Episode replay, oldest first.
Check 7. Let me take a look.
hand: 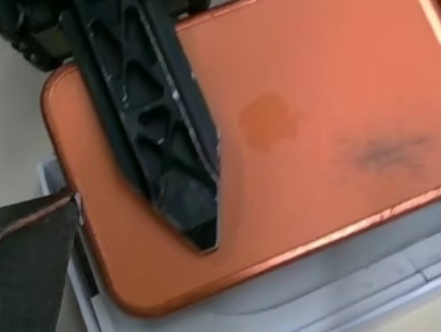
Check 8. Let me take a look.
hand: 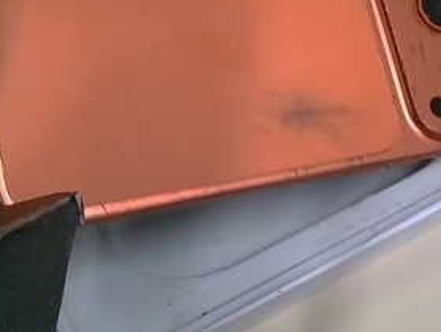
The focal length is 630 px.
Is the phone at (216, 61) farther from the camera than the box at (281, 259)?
No

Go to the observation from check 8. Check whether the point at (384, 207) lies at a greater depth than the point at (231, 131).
Yes

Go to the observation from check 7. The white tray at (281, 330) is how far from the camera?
19.6 centimetres

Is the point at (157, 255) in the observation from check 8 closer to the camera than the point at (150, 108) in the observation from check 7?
No

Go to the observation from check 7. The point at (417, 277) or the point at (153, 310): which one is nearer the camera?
The point at (153, 310)

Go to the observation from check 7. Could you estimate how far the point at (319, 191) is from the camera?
17.7 centimetres

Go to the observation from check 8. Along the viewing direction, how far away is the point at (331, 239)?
19.6 centimetres

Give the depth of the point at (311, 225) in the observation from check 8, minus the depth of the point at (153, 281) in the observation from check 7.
2.8 centimetres

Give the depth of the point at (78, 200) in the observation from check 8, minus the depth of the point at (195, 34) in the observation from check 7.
-8.3 centimetres

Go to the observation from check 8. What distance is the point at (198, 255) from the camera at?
19.7 centimetres

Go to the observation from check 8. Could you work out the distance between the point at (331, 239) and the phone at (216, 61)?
6.8 centimetres

